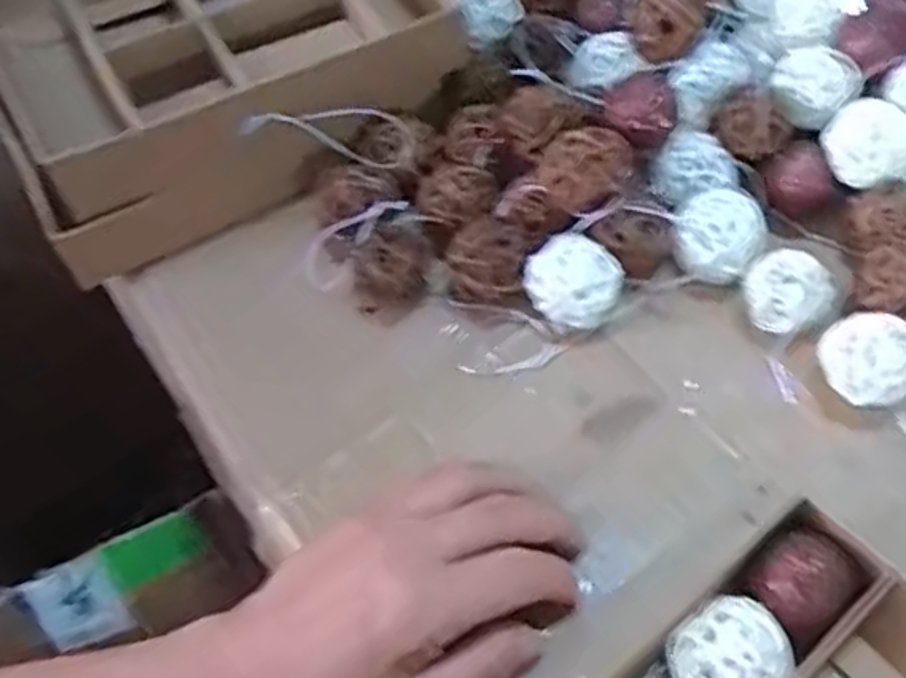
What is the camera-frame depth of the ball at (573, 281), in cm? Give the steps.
Opposite edges: (523, 279), (624, 279)
Actual span across the line of sight ≈ 4.6 cm
Apparent span = 624 - 523 = 101 px
Focal length ≈ 950 px
Depth = focal length × actual span / apparent span = 950 × 4.6 / 101 = 43.3 cm
